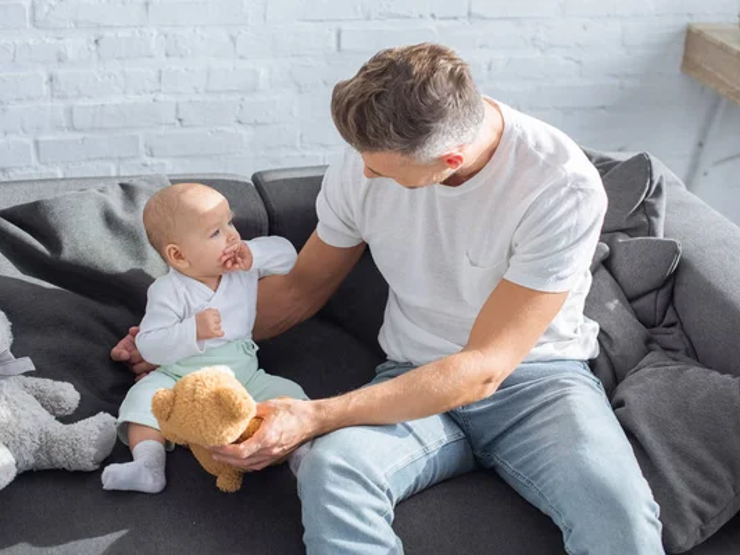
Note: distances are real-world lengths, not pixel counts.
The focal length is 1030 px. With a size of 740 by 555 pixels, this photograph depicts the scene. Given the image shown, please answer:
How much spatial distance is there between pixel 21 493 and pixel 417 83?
3.10 feet

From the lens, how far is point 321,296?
6.95ft

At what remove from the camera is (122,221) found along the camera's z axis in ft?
7.01

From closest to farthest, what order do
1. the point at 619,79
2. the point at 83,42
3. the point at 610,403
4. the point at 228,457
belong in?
the point at 228,457, the point at 610,403, the point at 83,42, the point at 619,79

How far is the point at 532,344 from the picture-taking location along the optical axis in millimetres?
1732

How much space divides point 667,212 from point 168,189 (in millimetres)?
1088

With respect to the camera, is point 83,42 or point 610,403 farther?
point 83,42

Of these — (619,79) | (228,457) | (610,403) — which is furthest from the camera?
(619,79)

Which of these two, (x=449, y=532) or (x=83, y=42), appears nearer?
(x=449, y=532)

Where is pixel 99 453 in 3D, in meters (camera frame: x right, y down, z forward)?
(-0.47, 0.30, 1.79)

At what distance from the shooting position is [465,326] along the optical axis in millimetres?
1885

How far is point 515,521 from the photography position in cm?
173

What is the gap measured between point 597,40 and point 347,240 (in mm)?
1442

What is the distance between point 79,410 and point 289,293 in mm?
466

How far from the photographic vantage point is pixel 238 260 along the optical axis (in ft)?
6.36

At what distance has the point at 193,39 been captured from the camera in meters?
2.76

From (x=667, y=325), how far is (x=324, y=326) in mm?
730

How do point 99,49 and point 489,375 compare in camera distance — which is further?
point 99,49

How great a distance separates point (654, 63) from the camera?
125 inches

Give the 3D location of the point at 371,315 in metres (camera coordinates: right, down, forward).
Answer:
(0.00, 0.08, 2.23)

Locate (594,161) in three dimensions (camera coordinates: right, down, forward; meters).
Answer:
(0.51, -0.26, 2.33)

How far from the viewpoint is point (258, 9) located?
9.10ft

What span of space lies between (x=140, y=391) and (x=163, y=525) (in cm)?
27
